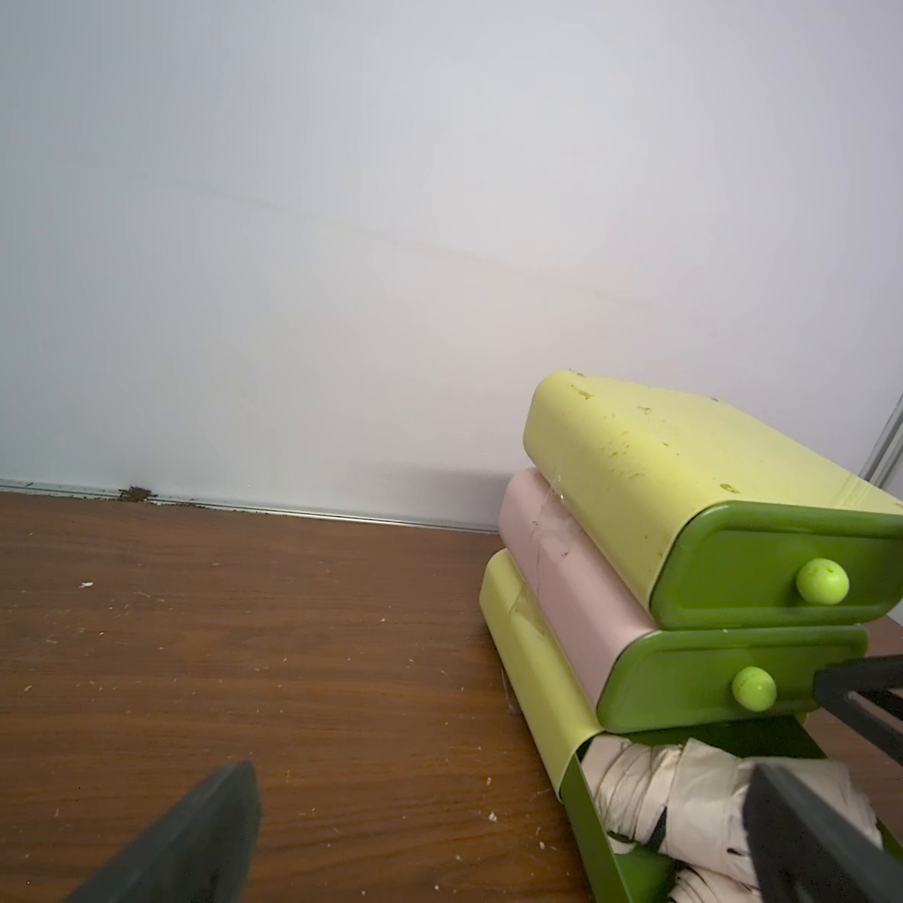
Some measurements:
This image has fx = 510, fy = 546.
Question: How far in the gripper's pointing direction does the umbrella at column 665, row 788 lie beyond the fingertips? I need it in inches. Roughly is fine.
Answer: 5

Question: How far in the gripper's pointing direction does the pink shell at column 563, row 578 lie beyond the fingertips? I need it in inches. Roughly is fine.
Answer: 8

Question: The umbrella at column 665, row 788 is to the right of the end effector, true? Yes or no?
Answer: Yes

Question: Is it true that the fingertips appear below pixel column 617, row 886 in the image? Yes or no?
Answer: No

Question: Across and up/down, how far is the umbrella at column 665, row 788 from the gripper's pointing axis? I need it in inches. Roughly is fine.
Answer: right by 4 and down by 7

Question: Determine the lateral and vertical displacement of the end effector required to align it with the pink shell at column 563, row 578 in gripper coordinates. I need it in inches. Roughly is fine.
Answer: right by 2 and down by 4

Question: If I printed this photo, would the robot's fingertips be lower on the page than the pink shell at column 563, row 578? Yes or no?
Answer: Yes

